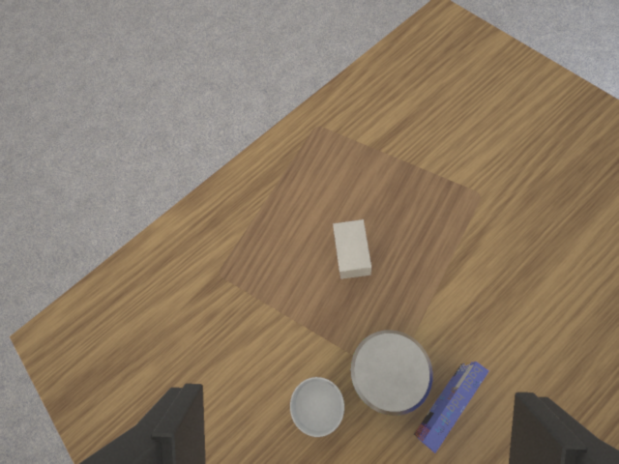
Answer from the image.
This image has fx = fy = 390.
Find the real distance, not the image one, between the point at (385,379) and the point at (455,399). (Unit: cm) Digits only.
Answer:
6.9
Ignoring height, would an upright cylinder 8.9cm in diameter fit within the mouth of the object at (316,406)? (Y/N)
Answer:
N.
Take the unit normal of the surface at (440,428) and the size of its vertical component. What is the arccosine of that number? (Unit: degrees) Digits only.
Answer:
1
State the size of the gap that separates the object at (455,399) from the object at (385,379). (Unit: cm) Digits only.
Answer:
1.4
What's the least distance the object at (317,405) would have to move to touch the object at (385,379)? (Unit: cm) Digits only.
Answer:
1.6
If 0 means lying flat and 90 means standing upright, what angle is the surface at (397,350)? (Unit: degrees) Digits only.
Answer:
0
